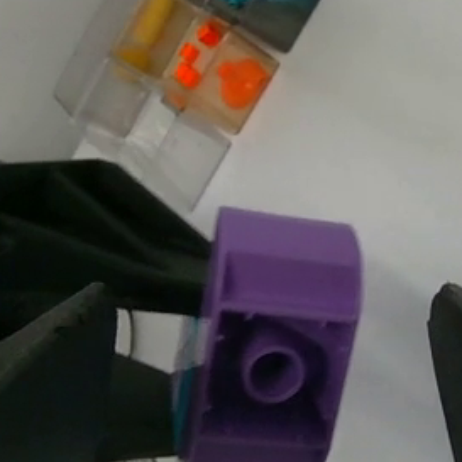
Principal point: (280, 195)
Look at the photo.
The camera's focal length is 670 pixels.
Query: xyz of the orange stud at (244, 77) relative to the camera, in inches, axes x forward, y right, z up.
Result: 21.7, -1.2, 3.9
